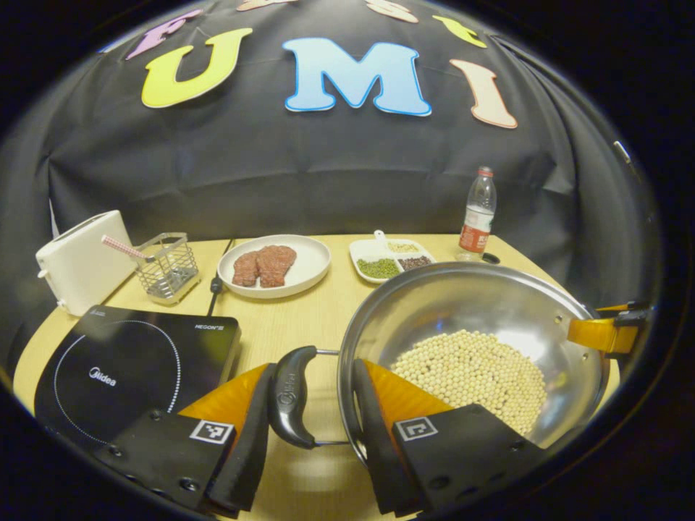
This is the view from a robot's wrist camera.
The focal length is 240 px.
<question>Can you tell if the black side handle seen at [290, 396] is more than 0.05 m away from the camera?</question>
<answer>Yes</answer>
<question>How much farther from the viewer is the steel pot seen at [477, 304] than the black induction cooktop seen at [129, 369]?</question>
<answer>About 0.114 m</answer>
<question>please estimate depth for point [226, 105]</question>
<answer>About 0.376 m</answer>
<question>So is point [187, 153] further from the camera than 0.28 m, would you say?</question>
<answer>Yes</answer>
